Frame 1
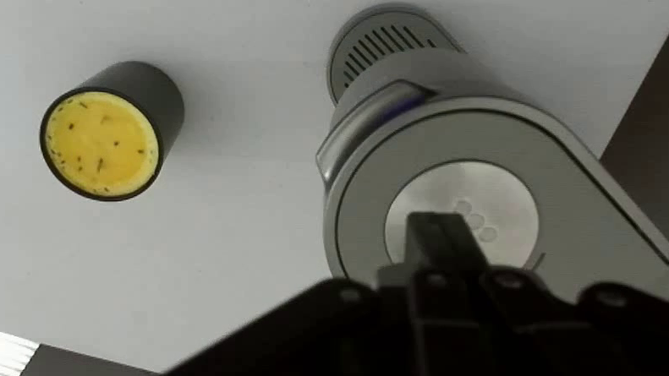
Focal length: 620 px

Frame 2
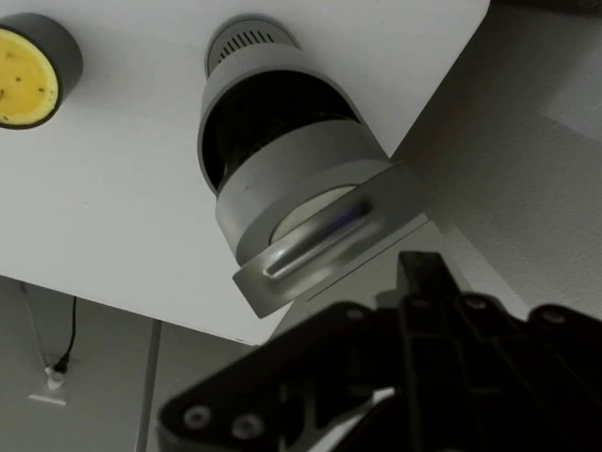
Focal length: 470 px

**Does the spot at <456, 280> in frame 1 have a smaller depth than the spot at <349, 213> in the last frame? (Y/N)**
Y.

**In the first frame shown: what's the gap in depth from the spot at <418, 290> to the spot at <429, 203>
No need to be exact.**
Around 11 centimeters.

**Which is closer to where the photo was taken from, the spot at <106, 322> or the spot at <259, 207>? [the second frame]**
The spot at <259, 207>.

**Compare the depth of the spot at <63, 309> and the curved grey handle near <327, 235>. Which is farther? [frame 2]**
The spot at <63, 309>.

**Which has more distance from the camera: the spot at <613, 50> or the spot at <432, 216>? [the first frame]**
The spot at <613, 50>.

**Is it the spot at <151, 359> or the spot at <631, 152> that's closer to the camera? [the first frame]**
The spot at <151, 359>.

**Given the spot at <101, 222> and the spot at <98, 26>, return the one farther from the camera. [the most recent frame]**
The spot at <101, 222>.

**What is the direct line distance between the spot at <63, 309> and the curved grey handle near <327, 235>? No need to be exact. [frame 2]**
Around 106 centimeters.

